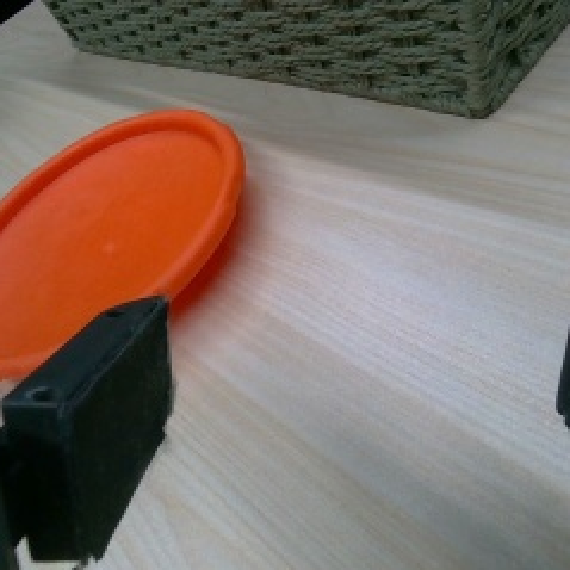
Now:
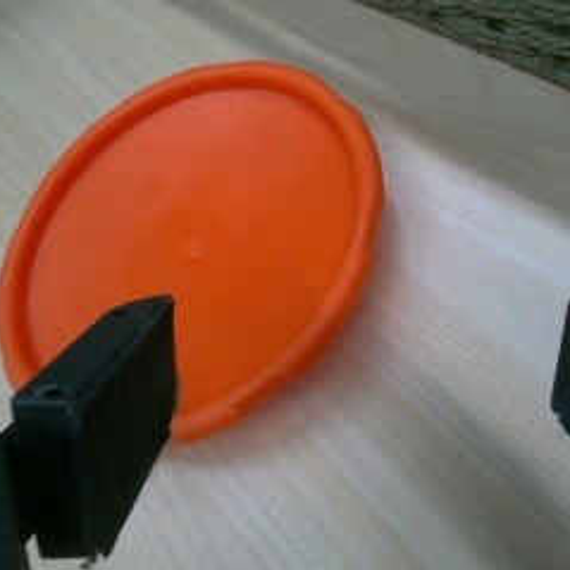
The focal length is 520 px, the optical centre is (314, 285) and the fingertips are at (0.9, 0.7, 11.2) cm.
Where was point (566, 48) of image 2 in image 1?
[368, 68]
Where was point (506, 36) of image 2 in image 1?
[335, 72]
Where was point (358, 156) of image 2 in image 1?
[226, 150]
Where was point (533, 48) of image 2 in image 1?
[352, 76]
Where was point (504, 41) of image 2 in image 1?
[335, 76]
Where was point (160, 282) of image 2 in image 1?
[82, 276]
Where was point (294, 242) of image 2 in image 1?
[185, 225]
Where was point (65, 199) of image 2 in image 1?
[5, 229]
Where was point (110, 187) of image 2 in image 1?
[43, 217]
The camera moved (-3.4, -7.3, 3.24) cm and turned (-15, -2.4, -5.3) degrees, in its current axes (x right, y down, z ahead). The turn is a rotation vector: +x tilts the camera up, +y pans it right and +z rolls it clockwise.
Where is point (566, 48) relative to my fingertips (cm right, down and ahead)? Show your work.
Same point in image 1: (368, 68)
Lens distortion: small
With the camera's turn undone = (368, 68) rotated by (15, 2.4, 5.3) degrees = (431, -110)
Shift in y = -110 - 48 = -158 px
Pixels from centre = -110 - 285 = -395 px
Depth = (focal length * move down - pixels from centre * move ahead) / shift = (520 * (-7.3) - (-395) * 3.24) / (-158) = (-3796 - (-1279.8)) / (-158) = -2516.2 / (-158) = 15.9 cm
Right of the camera = (x - centre x) * depth / focal length = (566 - 314) * 15.9 / 520 = 7.7 cm
Down from the camera = (y - centre y) * depth / focal length = (48 - 285) * 15.9 / 520 = -7.2 cm
From the fingertips = (right, down, depth) - fingertips = (7.7, -7.2, 15.9) - (0.9, 0.7, 11.2) = (6.8, -7.9, 4.7) cm
Between the fingers? no
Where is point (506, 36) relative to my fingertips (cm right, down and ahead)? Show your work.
Same point in image 1: (335, 72)
Lens distortion: small
With the camera's turn undone = (335, 72) rotated by (15, 2.4, 5.3) degrees = (392, -107)
Shift in y = -107 - 36 = -143 px
Pixels from centre = -107 - 285 = -392 px
Depth = (focal length * move down - pixels from centre * move ahead) / shift = (520 * (-7.3) - (-392) * 3.24) / (-143) = (-3796 - (-1270.08)) / (-143) = -2525.92 / (-143) = 17.7 cm
Right of the camera = (x - centre x) * depth / focal length = (506 - 314) * 17.7 / 520 = 6.5 cm
Down from the camera = (y - centre y) * depth / focal length = (36 - 285) * 17.7 / 520 = -8.5 cm
From the fingertips = (right, down, depth) - fingertips = (6.5, -8.5, 17.7) - (0.9, 0.7, 11.2) = (5.6, -9.2, 6.5) cm
Between the fingers? no
